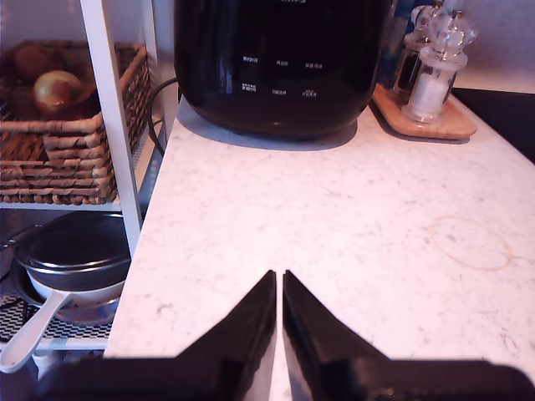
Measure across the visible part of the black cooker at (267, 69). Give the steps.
Actual span: about 21.6 cm
Opposite edges: (175, 69), (376, 69)
Apparent span = 376 - 175 = 201 px
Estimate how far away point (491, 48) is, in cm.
70.3
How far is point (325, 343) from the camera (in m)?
0.084
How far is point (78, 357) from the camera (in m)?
0.715
